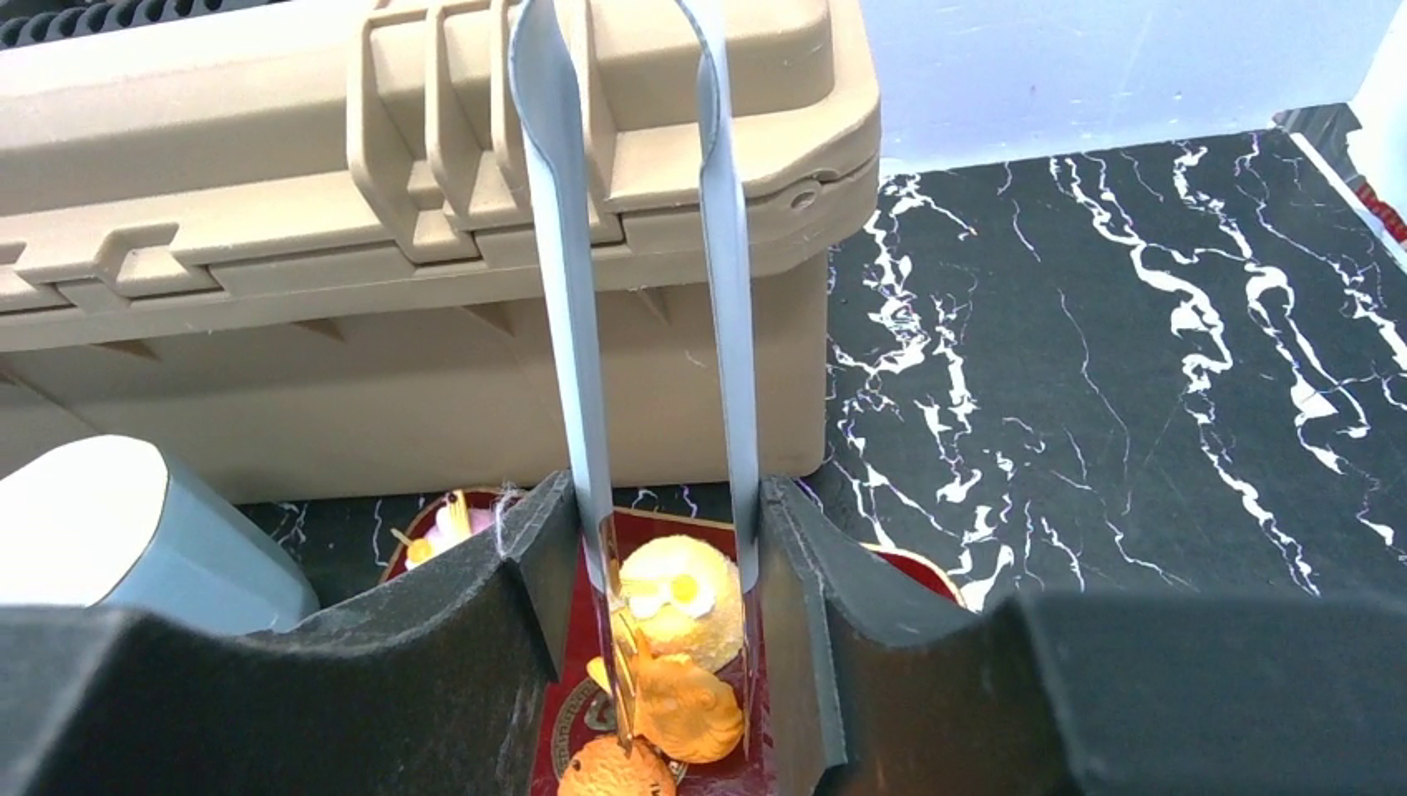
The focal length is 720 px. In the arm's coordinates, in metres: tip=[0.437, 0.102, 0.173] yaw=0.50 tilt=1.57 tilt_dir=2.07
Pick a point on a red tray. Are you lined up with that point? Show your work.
Red tray: at (578, 717)
Going straight down, the gripper lands at: (751, 701)
Gap right in the image ≈ -0.069 m
Gap up in the image ≈ 0.003 m
Image right, in the arm's axes = (cos(yaw), sin(yaw)) = (cos(0.50), sin(0.50)) = (0.878, 0.479)
Image up, in the arm's axes = (-sin(yaw), cos(yaw)) = (-0.479, 0.878)
Move = gap right × image right + gap up × image up = -0.069 × (0.878, 0.479) + 0.003 × (-0.479, 0.878) = (-0.062, -0.030) m
Target = tip + move = (0.437, 0.102) + (-0.062, -0.030) = (0.375, 0.072) m
Length of the move = √((-0.062)² + (-0.030)²) = 0.069 m
Lined up (within 0.02 m)? 0.069 ≥ 0.02, so no
